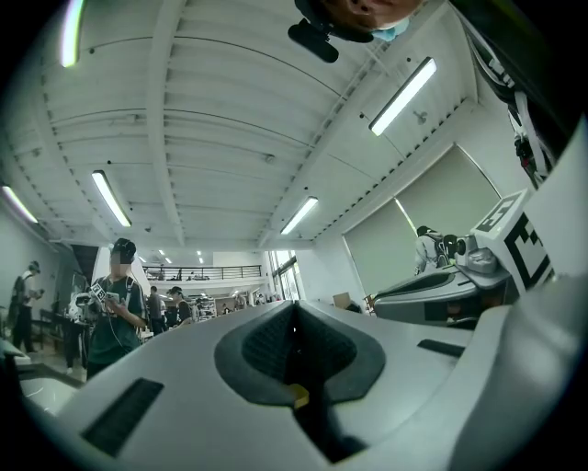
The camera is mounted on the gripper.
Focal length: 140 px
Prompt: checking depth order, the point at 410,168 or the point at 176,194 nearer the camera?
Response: the point at 176,194

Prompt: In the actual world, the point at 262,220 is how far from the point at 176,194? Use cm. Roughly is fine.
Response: 206 cm

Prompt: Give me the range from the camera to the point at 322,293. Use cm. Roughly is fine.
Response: 478 cm

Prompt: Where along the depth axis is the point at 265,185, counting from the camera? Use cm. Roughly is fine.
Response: 260 cm

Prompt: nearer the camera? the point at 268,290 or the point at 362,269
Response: the point at 362,269

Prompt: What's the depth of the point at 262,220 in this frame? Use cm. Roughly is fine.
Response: 361 cm

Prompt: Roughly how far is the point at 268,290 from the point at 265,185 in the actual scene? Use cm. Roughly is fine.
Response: 398 cm

